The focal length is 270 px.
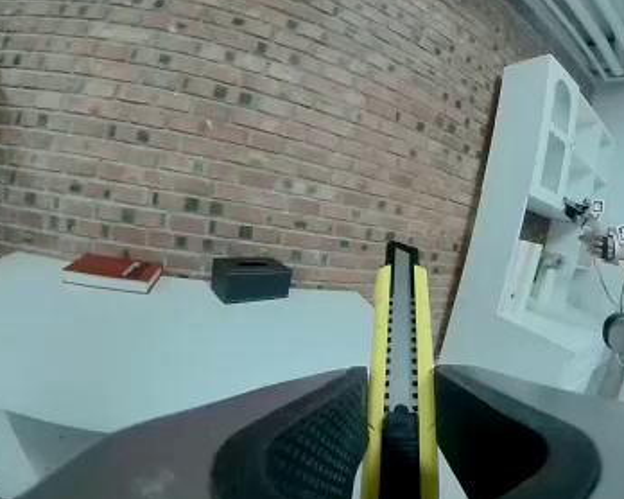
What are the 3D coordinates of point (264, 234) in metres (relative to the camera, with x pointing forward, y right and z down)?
(0.906, -0.155, -0.049)

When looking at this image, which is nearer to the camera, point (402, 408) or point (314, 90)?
point (402, 408)

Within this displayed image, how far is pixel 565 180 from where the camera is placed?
799mm

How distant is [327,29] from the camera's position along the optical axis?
0.78m

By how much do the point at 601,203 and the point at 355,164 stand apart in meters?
1.10

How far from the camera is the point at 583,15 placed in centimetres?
68.0

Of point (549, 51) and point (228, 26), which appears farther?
point (549, 51)

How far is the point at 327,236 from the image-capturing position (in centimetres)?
95.9

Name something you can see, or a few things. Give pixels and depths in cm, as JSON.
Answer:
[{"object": "yellow utility knife", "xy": [402, 381], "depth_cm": 9.9}]

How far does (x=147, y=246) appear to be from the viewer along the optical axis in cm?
82.5

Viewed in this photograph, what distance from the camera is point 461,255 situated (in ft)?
3.72

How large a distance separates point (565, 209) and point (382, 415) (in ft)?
4.38

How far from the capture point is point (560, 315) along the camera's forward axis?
89.2 centimetres

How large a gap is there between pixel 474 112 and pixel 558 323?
1017 mm

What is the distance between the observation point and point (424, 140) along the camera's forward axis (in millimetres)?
959

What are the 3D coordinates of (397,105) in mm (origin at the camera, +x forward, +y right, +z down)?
(899, 296, -547)

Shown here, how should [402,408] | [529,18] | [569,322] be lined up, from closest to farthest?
1. [402,408]
2. [569,322]
3. [529,18]

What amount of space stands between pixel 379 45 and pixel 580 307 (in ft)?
5.75
